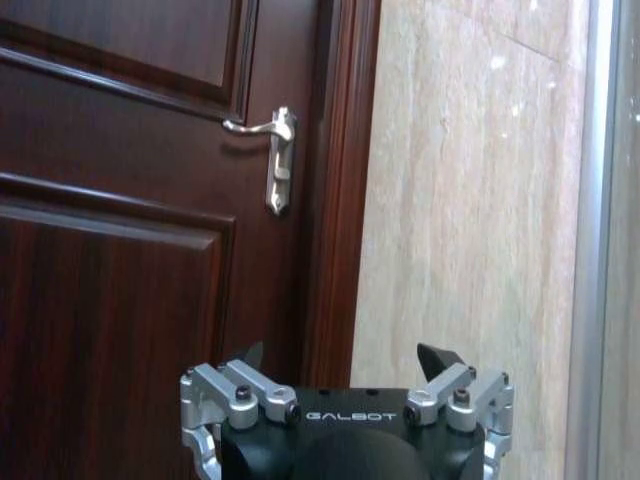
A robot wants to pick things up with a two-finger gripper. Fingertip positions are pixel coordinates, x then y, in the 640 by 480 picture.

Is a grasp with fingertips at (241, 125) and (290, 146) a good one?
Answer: Yes

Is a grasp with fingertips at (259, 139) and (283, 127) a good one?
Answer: No

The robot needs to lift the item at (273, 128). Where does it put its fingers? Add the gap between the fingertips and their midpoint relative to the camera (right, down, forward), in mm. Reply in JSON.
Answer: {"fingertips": [[265, 145], [267, 119]], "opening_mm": 36, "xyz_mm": [-106, -150, 556]}

